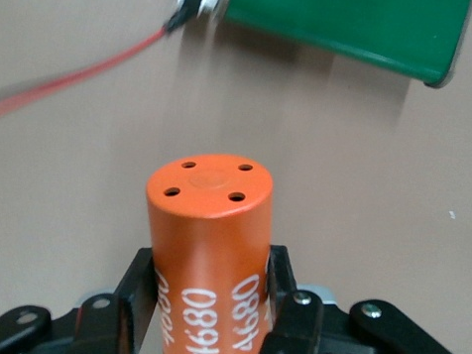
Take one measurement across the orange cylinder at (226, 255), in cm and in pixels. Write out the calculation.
Physical size ≈ 4.0 cm
Endpoints: (154, 255), (268, 255)
Size in pixels = 268 - 154 = 114 px
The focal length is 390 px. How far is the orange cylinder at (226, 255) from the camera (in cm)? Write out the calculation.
Distance = focal length × physical size / size in pixels = 390 × 4.0 / 114 = 13.7 cm
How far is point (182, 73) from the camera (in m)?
0.28
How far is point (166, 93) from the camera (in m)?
0.28
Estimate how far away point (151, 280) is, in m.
0.15
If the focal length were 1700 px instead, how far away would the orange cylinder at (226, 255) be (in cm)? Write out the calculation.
Distance = focal length × physical size / size in pixels = 1700 × 4.0 / 114 = 59.6 cm
